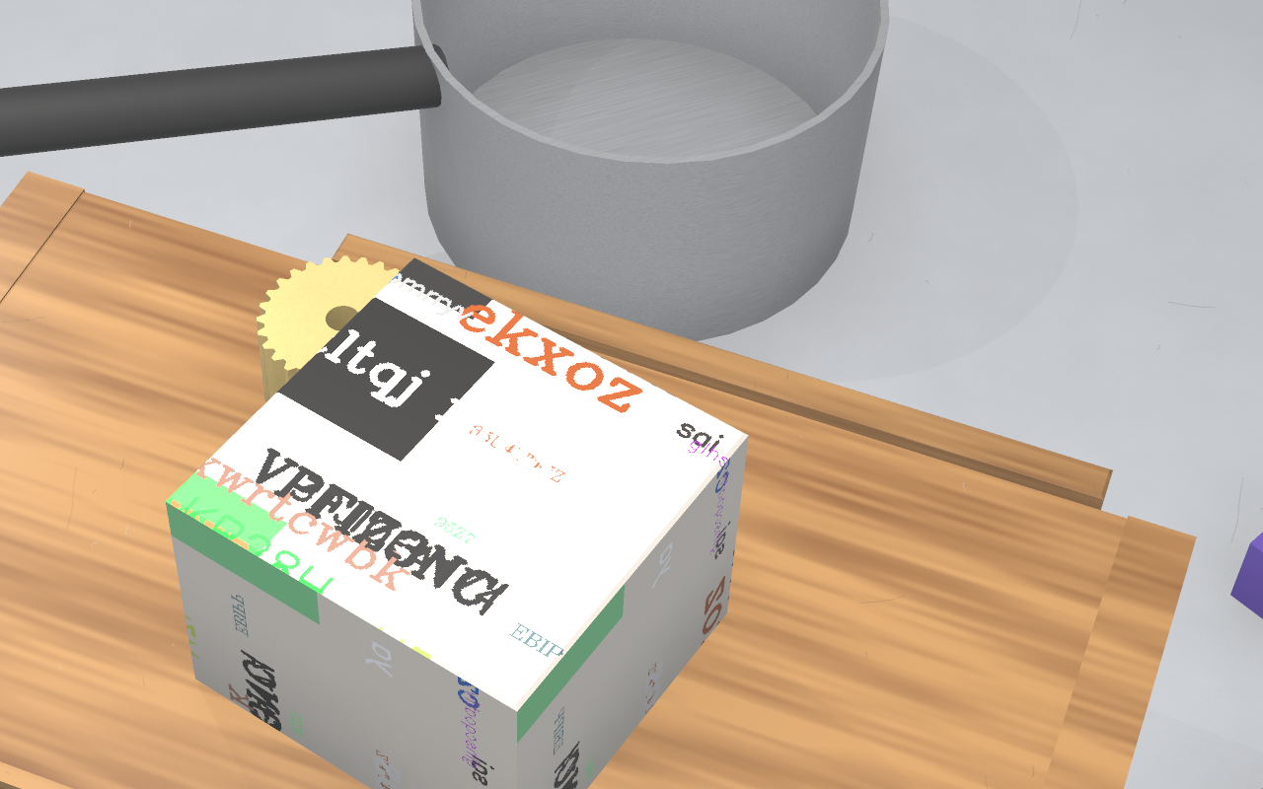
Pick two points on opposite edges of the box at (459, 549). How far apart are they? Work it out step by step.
Real size ≈ 10.5 cm
Endpoints: (249, 418), (671, 681)
Apparent size = √((671 - 249)² + (681 - 418)²) = 497 px
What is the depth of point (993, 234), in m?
0.946
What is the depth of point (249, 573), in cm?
47.4
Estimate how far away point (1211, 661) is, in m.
0.823
